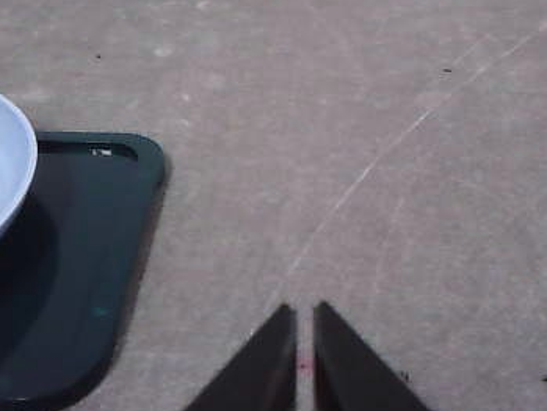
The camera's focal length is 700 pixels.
Prompt: Do you think the point at (97, 220) or the point at (436, 14) is closer to the camera?
a: the point at (436, 14) b: the point at (97, 220)
Response: b

Prompt: Do you think the point at (397, 270) or the point at (278, 57) is closer to the camera?
a: the point at (397, 270) b: the point at (278, 57)
Response: a

Prompt: Do you think the point at (491, 173) or the point at (488, 60) is closer to the camera?
a: the point at (491, 173) b: the point at (488, 60)
Response: a

Prompt: So how far away from us is the point at (228, 83) in this picture?
a: 17in b: 85in c: 29in d: 50in
Response: a

Prompt: Estimate, in the real 3D scene, the distance from the point at (491, 173) to the point at (436, 14).
a: 14in b: 5in c: 8in
Response: c

